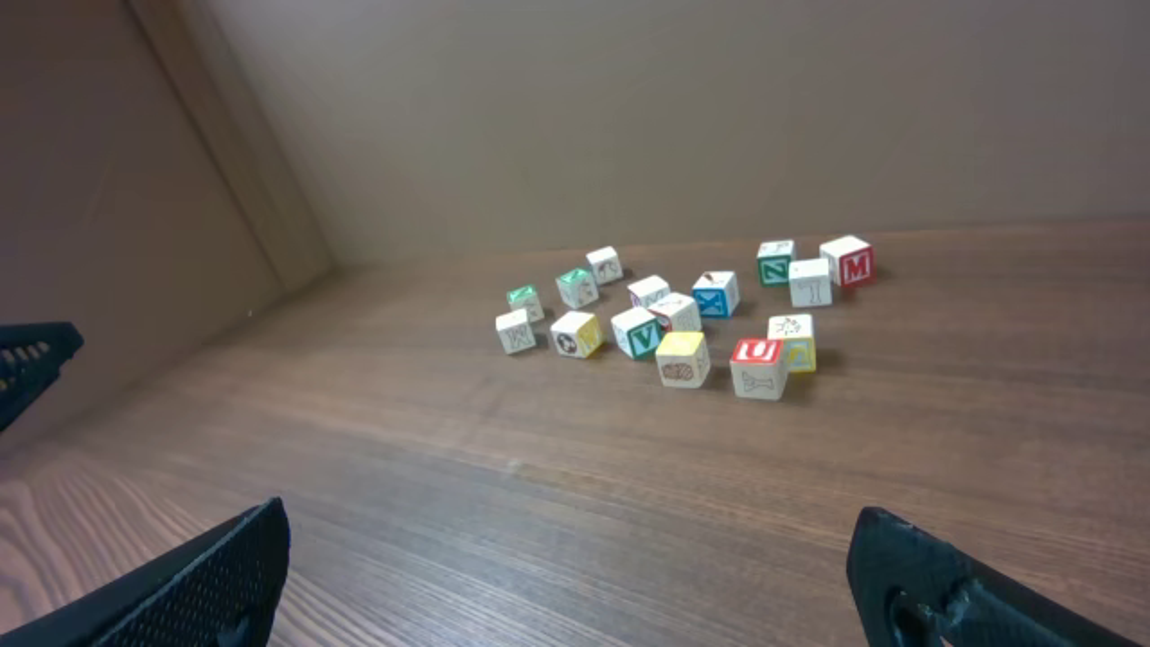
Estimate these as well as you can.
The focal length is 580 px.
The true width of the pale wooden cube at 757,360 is 3.5 centimeters.
